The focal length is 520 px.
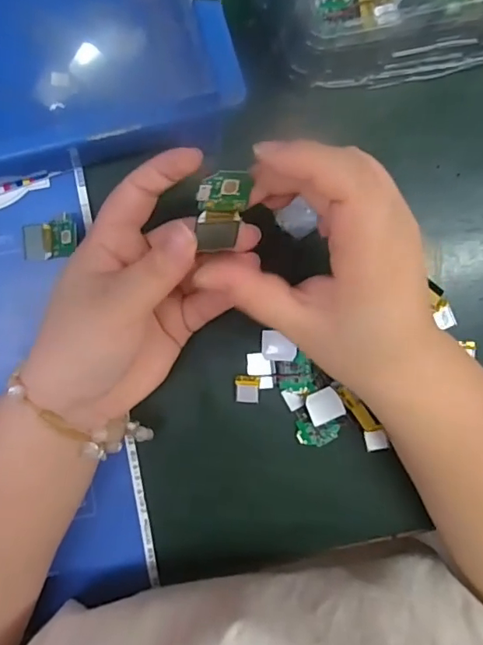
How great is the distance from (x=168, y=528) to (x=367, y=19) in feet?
1.042

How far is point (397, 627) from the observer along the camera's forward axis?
0.247 metres

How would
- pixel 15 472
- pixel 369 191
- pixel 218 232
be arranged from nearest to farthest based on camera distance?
pixel 369 191 → pixel 218 232 → pixel 15 472

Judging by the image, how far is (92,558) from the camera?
0.321m

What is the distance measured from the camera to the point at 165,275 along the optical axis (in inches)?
8.97

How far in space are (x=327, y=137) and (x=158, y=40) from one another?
121 millimetres

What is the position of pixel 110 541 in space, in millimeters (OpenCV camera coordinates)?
(-79, 128, 322)

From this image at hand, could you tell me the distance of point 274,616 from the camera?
0.823ft

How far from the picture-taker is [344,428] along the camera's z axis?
0.327 metres

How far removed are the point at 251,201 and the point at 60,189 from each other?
0.484 feet

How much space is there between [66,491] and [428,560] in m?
0.209

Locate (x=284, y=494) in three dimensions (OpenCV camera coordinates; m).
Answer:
(0.025, 0.102, 0.330)

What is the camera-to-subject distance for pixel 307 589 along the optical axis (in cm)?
27.5

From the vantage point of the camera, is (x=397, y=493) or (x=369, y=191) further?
(x=397, y=493)

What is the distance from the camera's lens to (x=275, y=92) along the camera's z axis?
1.001 ft

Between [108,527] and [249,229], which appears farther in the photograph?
[108,527]

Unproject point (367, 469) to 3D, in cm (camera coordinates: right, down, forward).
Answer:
(7.5, 8.7, 33.0)

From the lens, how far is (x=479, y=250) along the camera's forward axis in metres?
0.333

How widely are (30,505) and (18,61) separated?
0.827 feet

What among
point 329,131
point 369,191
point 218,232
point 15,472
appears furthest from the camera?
point 329,131

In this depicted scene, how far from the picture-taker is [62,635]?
9.91 inches

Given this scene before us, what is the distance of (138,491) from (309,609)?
0.119 meters

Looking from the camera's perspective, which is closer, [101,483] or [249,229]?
[249,229]
